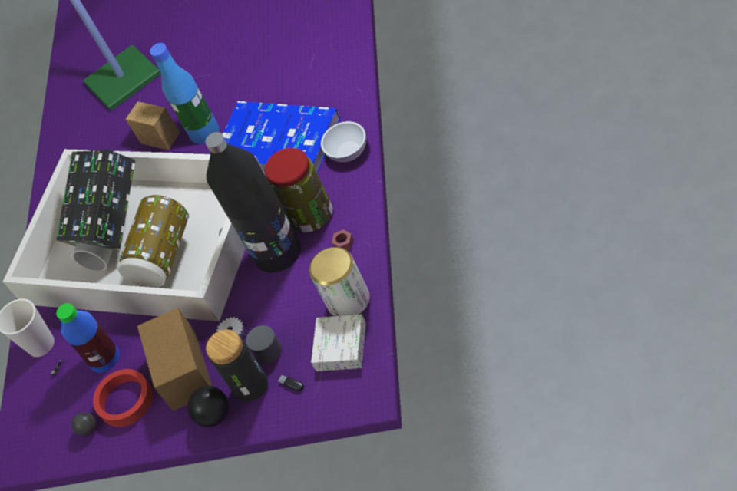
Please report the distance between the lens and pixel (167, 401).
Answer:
Looks like 2.13 m.
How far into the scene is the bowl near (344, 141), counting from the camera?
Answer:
About 2.39 m.
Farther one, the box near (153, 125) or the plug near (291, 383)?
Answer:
The more distant is the box.
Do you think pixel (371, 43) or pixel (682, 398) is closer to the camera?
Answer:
Pixel (371, 43) is closer to the camera.
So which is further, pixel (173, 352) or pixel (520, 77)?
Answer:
Pixel (520, 77) is deeper.
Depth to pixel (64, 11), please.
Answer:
Maybe 2.83 m.
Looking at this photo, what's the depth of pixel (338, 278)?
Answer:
The camera is 2.08 m from pixel (338, 278).
